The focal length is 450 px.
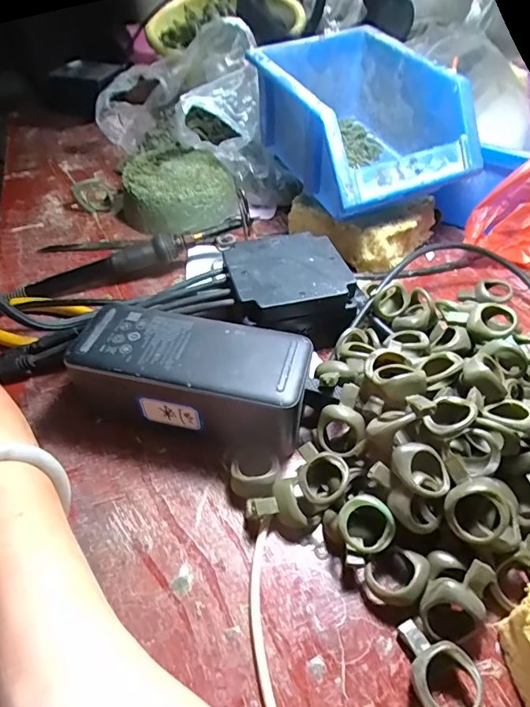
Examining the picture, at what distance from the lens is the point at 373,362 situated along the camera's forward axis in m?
0.237

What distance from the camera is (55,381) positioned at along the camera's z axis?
0.960 ft

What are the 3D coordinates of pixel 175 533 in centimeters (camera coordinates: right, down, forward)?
(-4.5, 9.0, 22.3)

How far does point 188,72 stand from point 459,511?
628mm

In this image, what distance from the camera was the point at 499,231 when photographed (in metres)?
0.377

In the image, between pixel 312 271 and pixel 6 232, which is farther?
pixel 6 232

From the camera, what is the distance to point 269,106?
16.25 inches

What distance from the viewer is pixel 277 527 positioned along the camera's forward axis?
0.225 metres

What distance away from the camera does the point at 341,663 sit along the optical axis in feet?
0.604

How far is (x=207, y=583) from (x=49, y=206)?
0.411 metres

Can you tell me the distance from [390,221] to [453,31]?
0.765 feet

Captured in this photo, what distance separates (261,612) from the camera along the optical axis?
0.650 ft

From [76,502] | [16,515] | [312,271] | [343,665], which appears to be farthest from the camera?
[312,271]

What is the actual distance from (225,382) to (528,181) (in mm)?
302

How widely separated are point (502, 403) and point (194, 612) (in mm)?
179

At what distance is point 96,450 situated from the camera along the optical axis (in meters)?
0.258

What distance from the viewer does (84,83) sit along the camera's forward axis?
0.583 m

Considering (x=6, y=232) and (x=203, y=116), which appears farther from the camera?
(x=203, y=116)

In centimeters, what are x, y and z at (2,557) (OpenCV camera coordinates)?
(-8.7, 6.8, 14.8)

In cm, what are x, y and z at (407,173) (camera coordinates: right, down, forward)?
(10.6, -13.4, 33.8)

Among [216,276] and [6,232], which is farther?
[6,232]

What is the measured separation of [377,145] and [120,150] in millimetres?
362

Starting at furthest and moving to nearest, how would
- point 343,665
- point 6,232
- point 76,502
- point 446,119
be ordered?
1. point 6,232
2. point 446,119
3. point 76,502
4. point 343,665
